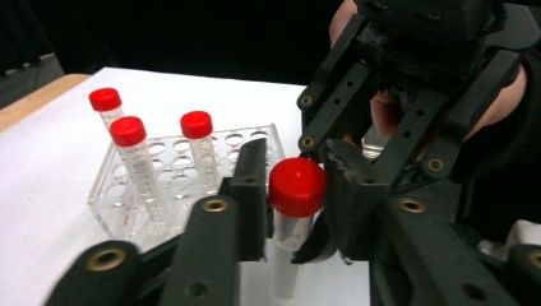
How far is the point at (84, 32) from me, looking through this camera (centimeters)? Answer: 120.8 centimeters
How far apart, point to point, are the point at (29, 84) and the red cap @ (296, 186) (centimeters)? Answer: 241.0 centimeters
Say the depth of the red cap @ (296, 186). [centimeters] Answer: 9.6 centimeters
